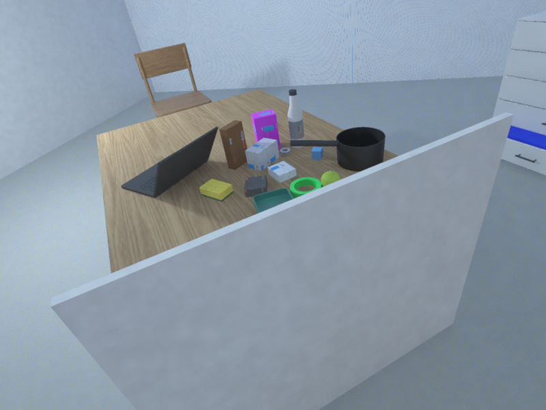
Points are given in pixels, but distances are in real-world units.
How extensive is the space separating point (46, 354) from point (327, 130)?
158.9cm

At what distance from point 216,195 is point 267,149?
0.284 meters

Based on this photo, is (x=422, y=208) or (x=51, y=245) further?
(x=51, y=245)

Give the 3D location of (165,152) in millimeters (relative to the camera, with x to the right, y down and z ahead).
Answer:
(-503, -248, 1535)

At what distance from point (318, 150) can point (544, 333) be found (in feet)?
3.530

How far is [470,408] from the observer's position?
3.444 ft

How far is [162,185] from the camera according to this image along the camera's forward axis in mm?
1184

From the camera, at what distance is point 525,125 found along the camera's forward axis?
213.3 centimetres

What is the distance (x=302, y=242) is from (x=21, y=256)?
2143 millimetres

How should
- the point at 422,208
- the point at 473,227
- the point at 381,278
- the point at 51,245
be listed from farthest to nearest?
1. the point at 51,245
2. the point at 473,227
3. the point at 381,278
4. the point at 422,208

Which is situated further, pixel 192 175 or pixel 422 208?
pixel 192 175

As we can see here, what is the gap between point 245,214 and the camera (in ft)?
3.422

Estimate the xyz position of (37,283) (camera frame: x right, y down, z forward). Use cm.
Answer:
(-131.0, 43.8, 182.2)

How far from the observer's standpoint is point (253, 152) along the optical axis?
4.025 ft

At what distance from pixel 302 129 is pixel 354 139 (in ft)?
0.709

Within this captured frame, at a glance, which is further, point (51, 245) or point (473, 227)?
point (51, 245)

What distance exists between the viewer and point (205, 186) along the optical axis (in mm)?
1150

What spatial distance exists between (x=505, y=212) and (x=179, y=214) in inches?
66.96

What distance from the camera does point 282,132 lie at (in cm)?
153.4

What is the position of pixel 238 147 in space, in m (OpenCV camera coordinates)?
(-0.134, -0.224, 1.275)

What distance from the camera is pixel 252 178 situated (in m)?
1.158

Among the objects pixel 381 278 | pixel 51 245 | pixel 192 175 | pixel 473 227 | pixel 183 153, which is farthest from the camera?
pixel 51 245

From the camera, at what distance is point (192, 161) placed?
4.156 feet
